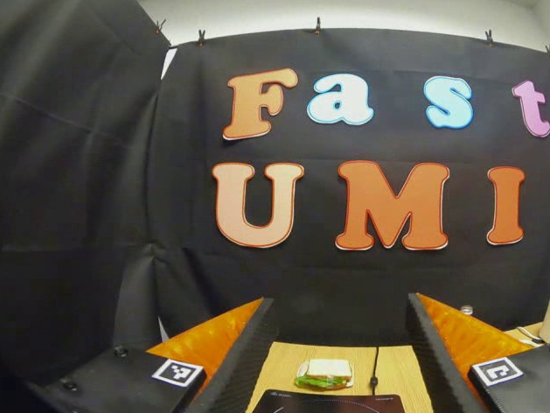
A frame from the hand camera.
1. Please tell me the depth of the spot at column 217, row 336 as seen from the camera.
The spot at column 217, row 336 sits about 11.2 cm away.
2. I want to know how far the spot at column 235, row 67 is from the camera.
About 99.5 cm.
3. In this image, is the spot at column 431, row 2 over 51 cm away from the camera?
Yes.
